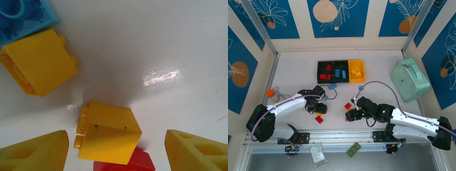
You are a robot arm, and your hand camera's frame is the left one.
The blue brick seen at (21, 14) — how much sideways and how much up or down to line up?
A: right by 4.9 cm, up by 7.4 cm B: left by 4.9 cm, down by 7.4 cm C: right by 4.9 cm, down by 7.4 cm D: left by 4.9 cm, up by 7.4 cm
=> D: left by 4.9 cm, up by 7.4 cm
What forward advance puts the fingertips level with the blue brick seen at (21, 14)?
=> 1.0 cm.
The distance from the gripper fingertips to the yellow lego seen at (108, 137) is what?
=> 0.5 cm.
